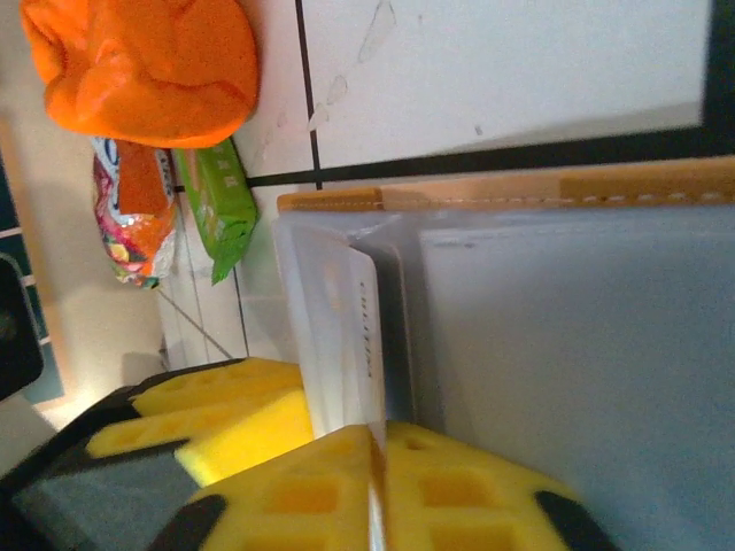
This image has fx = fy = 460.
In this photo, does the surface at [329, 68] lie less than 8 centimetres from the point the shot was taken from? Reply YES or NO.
NO.
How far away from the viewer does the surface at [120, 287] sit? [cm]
55.4 centimetres from the camera.
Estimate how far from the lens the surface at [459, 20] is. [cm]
Estimated at 7.9 centimetres.
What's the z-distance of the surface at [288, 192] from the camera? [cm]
Roughly 15.4 centimetres.
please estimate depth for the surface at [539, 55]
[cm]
Looks like 6.8 centimetres.
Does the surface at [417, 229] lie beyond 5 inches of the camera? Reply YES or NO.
NO.
